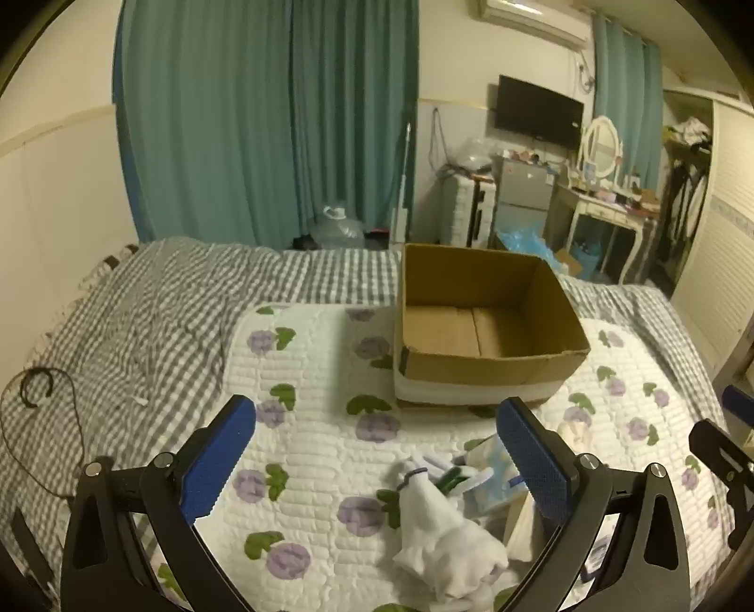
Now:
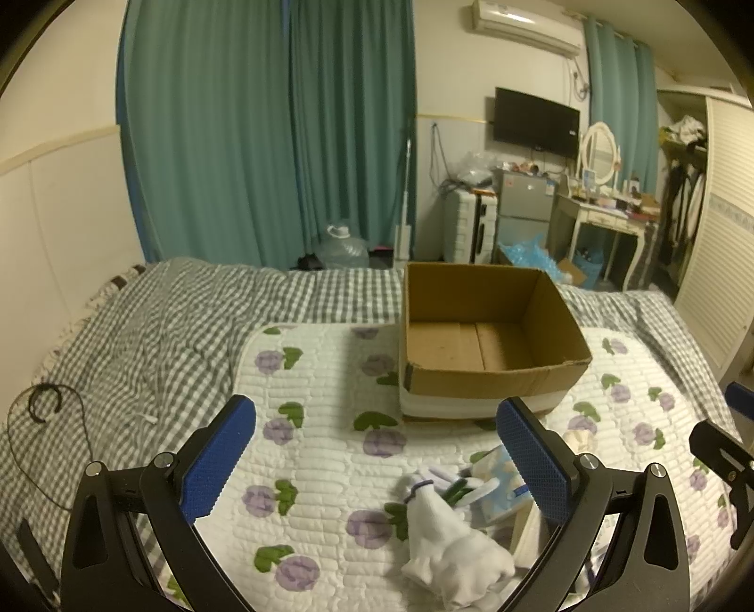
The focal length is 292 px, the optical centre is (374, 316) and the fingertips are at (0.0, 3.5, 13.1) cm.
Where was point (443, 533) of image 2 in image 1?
[437, 523]
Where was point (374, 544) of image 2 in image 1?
[367, 532]
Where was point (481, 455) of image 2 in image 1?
[476, 443]
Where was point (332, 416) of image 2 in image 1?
[325, 399]
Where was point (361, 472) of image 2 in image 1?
[354, 458]
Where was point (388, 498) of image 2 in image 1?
[380, 485]
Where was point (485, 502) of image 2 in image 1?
[479, 491]
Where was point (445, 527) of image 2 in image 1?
[438, 516]
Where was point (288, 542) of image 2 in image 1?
[279, 529]
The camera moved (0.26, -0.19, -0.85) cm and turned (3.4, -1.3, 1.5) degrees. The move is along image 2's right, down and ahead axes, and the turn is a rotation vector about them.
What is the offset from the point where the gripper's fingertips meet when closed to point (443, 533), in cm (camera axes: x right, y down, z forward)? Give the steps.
Match in image 1: (437, 523)
Lens distortion: too large to triangulate
Depth ≈ 19.3 cm
Right of the camera ≈ 5.9 cm
Down from the camera ≈ 18.5 cm
Offset = (right, down, depth) - fingertips = (5.9, 18.5, 19.3) - (0.0, 3.5, 13.1) = (5.9, 15.0, 6.2) cm
Would the fingertips close on that exact spot? no
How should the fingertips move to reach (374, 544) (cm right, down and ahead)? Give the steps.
Match in image 1: (367, 532)
Lens distortion: too large to triangulate
Depth ≈ 22.0 cm
Right of the camera ≈ 0.1 cm
Down from the camera ≈ 22.2 cm
Offset = (right, down, depth) - fingertips = (0.1, 22.2, 22.0) - (0.0, 3.5, 13.1) = (0.1, 18.7, 8.9) cm
Would the fingertips close on that exact spot? no
